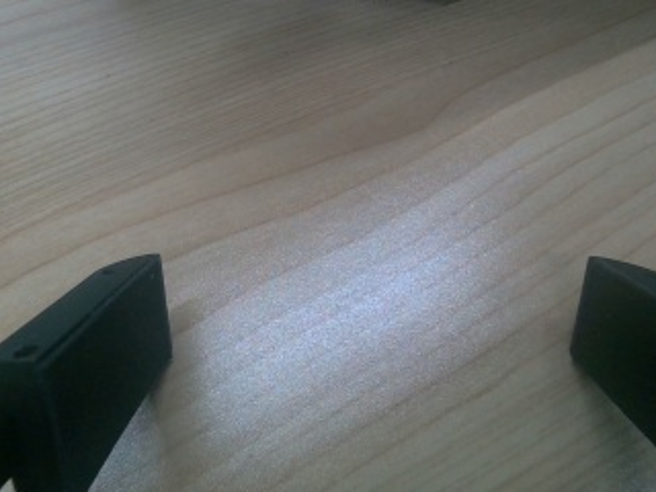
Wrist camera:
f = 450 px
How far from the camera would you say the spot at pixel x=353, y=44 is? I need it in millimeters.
Approx. 204 millimeters.
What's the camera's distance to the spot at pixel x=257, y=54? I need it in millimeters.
Approx. 202 millimeters.
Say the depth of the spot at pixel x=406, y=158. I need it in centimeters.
Approx. 17.1 centimeters.
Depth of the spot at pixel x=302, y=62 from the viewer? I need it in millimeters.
Approx. 199 millimeters.
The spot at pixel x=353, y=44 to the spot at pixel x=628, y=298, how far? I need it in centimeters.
Approx. 16.4 centimeters.
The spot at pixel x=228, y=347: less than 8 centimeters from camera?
No.
